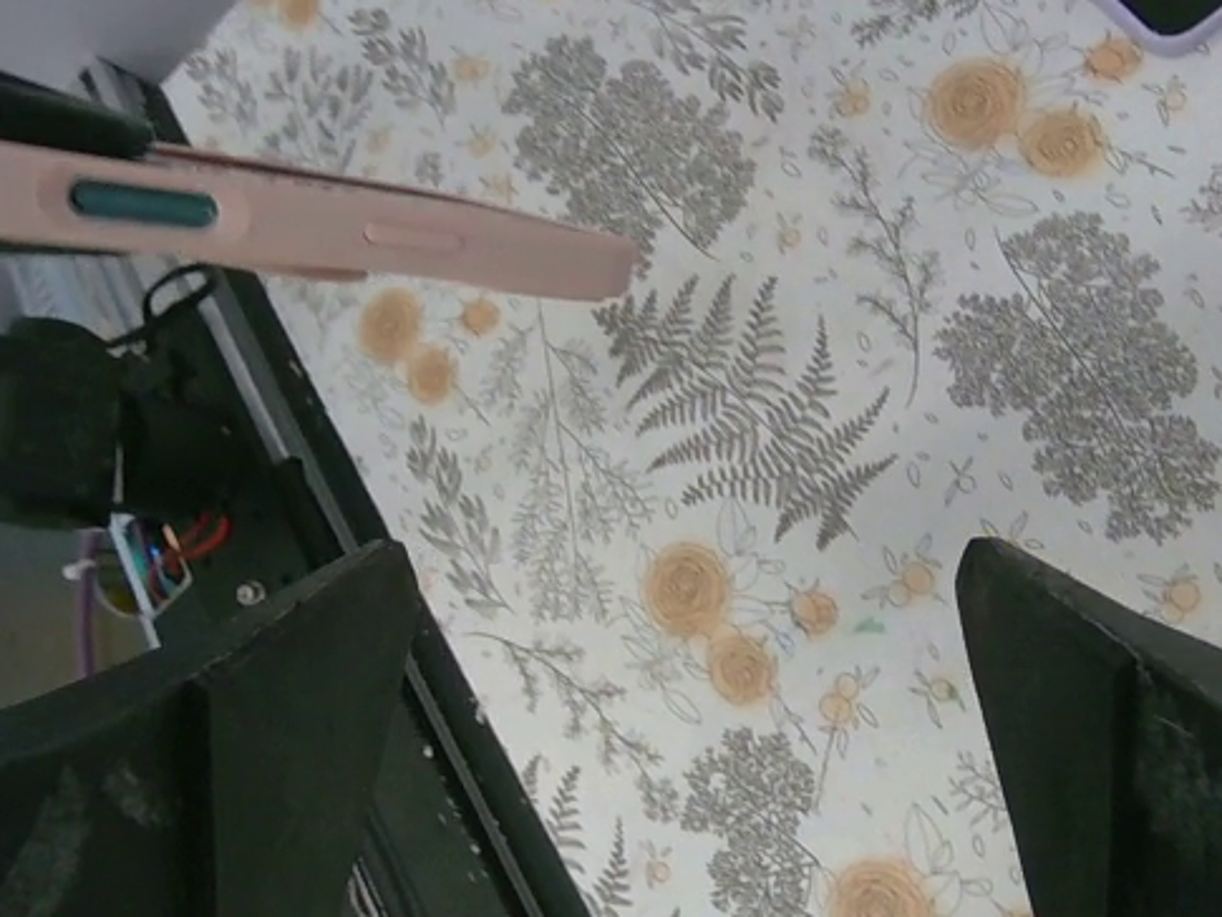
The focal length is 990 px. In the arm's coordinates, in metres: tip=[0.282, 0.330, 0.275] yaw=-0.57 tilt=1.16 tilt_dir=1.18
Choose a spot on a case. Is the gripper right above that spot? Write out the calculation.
Case: pixel (253, 215)
Spot straight below the gripper: (947, 640)
Offset right in the image ~ -0.050 m
Offset up in the image ~ 0.051 m
Image right, in the arm's axes = (cos(yaw), sin(yaw)) = (cos(-0.57), sin(-0.57)) = (0.842, -0.540)
Image up, in the arm's axes = (-sin(yaw), cos(yaw)) = (0.540, 0.842)
Move = offset right * image right + offset up * image up = -0.050 * (0.842, -0.540) + 0.051 * (0.540, 0.842) = (-0.015, 0.070) m
Target = tip + move = (0.282, 0.330) + (-0.015, 0.070) = (0.267, 0.400) m
Length of the move = sqrt((-0.015)**2 + 0.070**2) = 0.072 m
Lined up (within 0.02 m)? 0.072 >= 0.02, so no
